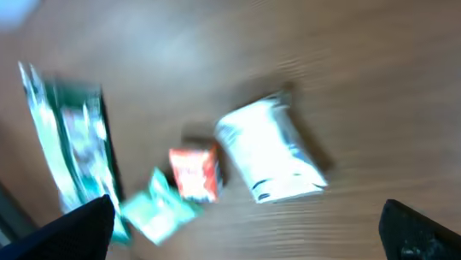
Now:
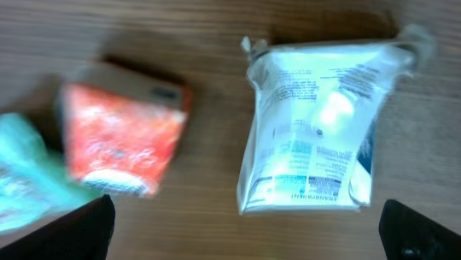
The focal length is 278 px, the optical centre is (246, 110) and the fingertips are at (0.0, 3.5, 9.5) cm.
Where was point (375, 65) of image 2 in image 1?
[262, 109]
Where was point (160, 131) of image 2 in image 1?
[202, 162]
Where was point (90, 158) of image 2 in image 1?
[184, 183]
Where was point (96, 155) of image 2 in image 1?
[185, 181]
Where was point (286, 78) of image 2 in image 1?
[230, 126]
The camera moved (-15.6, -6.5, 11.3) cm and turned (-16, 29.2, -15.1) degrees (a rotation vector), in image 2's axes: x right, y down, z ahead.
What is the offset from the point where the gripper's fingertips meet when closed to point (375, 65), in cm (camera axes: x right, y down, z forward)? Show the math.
Same point in image 1: (262, 109)
Lens distortion: small
Corrected for the turn = (262, 109) rotated by (16, -29.2, 15.1) degrees = (121, 8)
Shift in x = 121 - 375 = -254 px
Pixels from centre = 121 - 246 = -125 px
Depth = (focal length × move right - pixels from centre × move ahead) / shift = (278 × (-15.6) - (-125) × 11.3) / (-254) = (-4336.8 - (-1412.5)) / (-254) = -2924.3 / (-254) = 11.5 cm
Right of the camera = (x - centre x) × depth / focal length = (375 - 246) × 11.5 / 278 = 5.3 cm
Down from the camera = (y - centre y) × depth / focal length = (65 - 110) × 11.5 / 278 = -1.9 cm
From the fingertips = (right, down, depth) - fingertips = (5.3, -1.9, 11.5) - (0.0, 3.5, 9.5) = (5.3, -5.4, 2.0) cm
Between the fingers? no
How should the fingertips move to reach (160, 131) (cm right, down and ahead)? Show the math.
Same point in image 1: (202, 162)
Lens distortion: small
Corrected for the turn = (202, 162) rotated by (16, -29.2, 15.1) degrees = (24, 47)
Shift in x = 24 - 160 = -136 px
Pixels from centre = 24 - 246 = -222 px
Depth = (focal length × move right - pixels from centre × move ahead) / shift = (278 × (-15.6) - (-222) × 11.3) / (-136) = (-4336.8 - (-2508.6)) / (-136) = -1828.2 / (-136) = 13.4 cm
Right of the camera = (x - centre x) × depth / focal length = (160 - 246) × 13.4 / 278 = -4.1 cm
Down from the camera = (y - centre y) × depth / focal length = (131 - 110) × 13.4 / 278 = 1.0 cm
From the fingertips = (right, down, depth) - fingertips = (-4.1, 1.0, 13.4) - (0.0, 3.5, 9.5) = (-4.1, -2.5, 3.9) cm
Between the fingers? no
